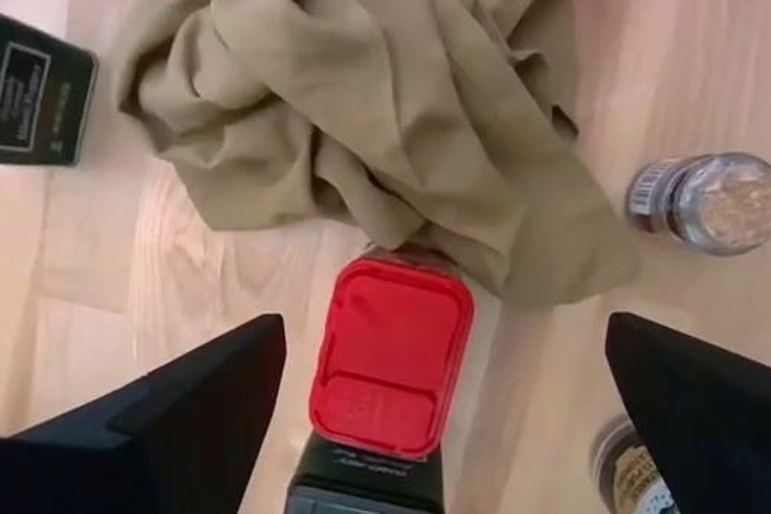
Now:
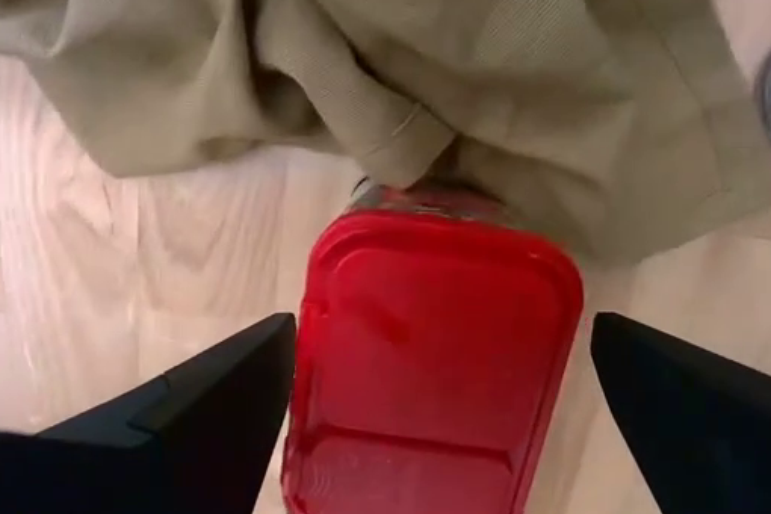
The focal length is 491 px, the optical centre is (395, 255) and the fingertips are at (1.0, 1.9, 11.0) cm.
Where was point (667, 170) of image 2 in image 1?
[556, 249]
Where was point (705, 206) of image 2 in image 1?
[591, 275]
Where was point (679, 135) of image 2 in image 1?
[564, 228]
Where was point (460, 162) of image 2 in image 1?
[431, 236]
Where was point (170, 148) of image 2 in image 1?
[257, 217]
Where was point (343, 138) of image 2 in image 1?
[358, 218]
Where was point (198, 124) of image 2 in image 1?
[277, 206]
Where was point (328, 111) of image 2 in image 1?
[351, 203]
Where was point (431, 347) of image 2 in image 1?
[394, 330]
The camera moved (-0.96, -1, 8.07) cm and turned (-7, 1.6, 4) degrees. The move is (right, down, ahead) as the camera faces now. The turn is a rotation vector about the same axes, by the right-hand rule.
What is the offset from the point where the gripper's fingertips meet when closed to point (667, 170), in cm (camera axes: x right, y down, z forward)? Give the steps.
In image 1: (556, 249)
Lens distortion: small
With the camera's turn undone = (556, 249) rotated by (7, -1.6, -4) degrees = (540, 178)
Disparity in x = 540 - 667 = -127 px
Pixels from centre = 540 - 395 = 145 px
Depth = (focal length × move right - pixels from centre × move ahead) / disparity = (491 × (-0.96) - 145 × 8.07) / (-127) = (-471.36 - 1170.15) / (-127) = -1641.51 / (-127) = 12.9 cm
Right of the camera = (x - centre x) × depth / focal length = (667 - 395) × 12.9 / 491 = 7.1 cm
Down from the camera = (y - centre y) × depth / focal length = (170 - 255) × 12.9 / 491 = -2.2 cm
From the fingertips = (right, down, depth) - fingertips = (7.1, -2.2, 12.9) - (1.0, 1.9, 11.0) = (6.1, -4.1, 1.9) cm
Between the fingers? no
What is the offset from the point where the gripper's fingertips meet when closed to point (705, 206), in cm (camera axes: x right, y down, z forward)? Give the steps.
In image 1: (591, 275)
Lens distortion: small
With the camera's turn undone = (591, 275) rotated by (7, -1.6, -4) degrees = (575, 202)
Disparity in x = 575 - 705 = -130 px
Pixels from centre = 575 - 395 = 180 px
Depth = (focal length × move right - pixels from centre × move ahead) / disparity = (491 × (-0.96) - 180 × 8.07) / (-130) = (-471.36 - 1452.6) / (-130) = -1923.96 / (-130) = 14.8 cm
Right of the camera ≈ 9.5 cm
Down from the camera ≈ -1.5 cm
From the fingertips = (right, down, depth) - fingertips = (9.5, -1.5, 14.8) - (1.0, 1.9, 11.0) = (8.5, -3.4, 3.8) cm
Between the fingers? no
